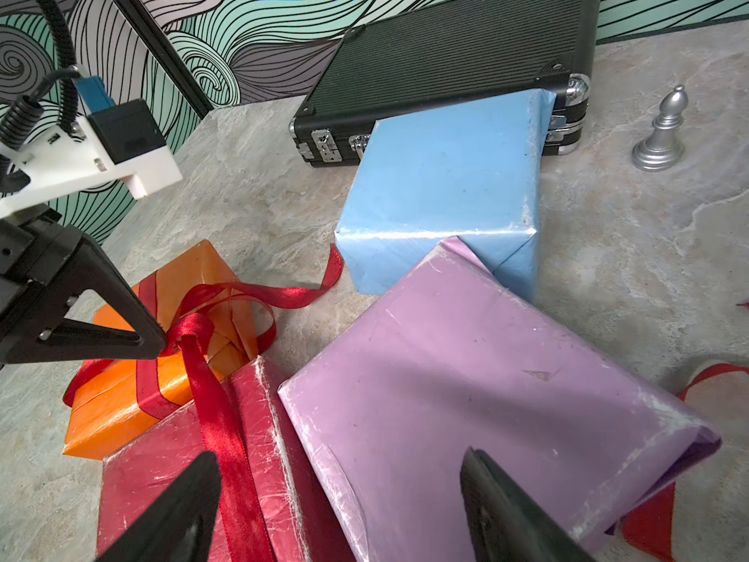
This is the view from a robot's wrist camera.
Q1. Does a forward translation of 100 millimetres carry the gripper's fingertips past the point level with the red box located at (143, 468)?
A: No
B: Yes
A1. B

Q2. Relative to the red box located at (143, 468), is the gripper on the right or the left in this photo?
A: right
B: left
A2. A

Q3. How should the gripper move laterally to back off from the silver pawn: to the right or to the left?
A: left
B: right
A3. A

Q4. To move toward the silver pawn, should the gripper go up or down in the image?
A: up
B: down
A4. A

Q5. For the silver pawn to reach the red box located at (143, 468), which vertical direction in the image does it need to move?
A: up
B: down
A5. B

